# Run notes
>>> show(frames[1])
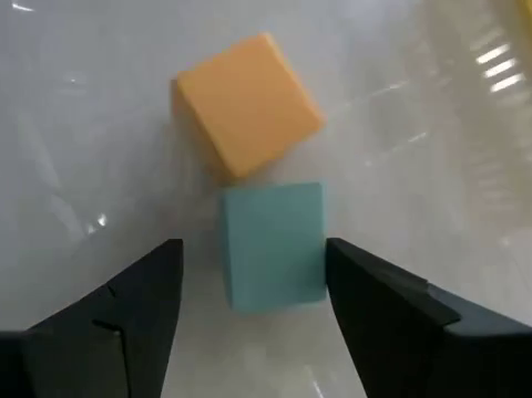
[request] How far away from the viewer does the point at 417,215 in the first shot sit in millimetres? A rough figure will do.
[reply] Around 132mm.
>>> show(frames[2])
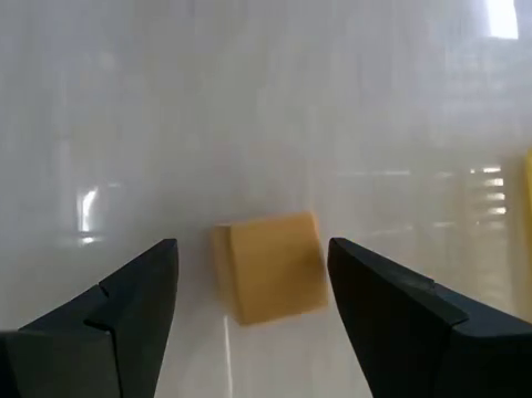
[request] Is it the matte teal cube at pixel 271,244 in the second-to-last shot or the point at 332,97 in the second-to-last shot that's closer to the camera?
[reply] The matte teal cube at pixel 271,244 in the second-to-last shot.
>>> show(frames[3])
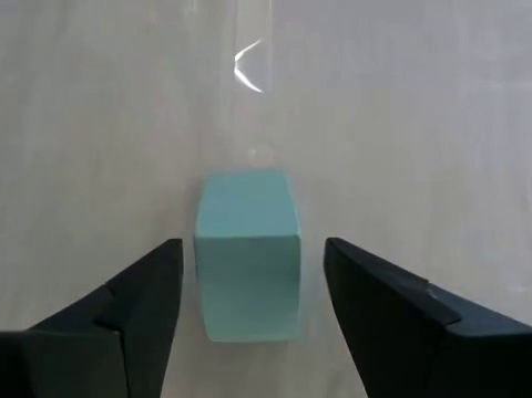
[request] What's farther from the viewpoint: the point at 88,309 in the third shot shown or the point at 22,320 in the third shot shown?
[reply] The point at 22,320 in the third shot shown.
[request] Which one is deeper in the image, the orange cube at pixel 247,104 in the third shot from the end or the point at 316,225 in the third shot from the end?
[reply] The point at 316,225 in the third shot from the end.
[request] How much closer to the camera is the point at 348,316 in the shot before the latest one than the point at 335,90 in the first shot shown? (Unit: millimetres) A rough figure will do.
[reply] 34mm.
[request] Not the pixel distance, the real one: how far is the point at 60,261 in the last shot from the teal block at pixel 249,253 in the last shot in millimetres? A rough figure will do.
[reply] Around 71mm.
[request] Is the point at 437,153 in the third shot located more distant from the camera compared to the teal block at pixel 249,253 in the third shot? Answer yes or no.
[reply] Yes.
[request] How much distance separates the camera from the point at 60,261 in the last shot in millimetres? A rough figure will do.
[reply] Around 121mm.
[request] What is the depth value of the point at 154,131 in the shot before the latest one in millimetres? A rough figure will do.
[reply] Around 127mm.
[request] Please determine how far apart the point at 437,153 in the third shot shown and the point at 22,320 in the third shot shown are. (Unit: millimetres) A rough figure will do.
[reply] Around 157mm.
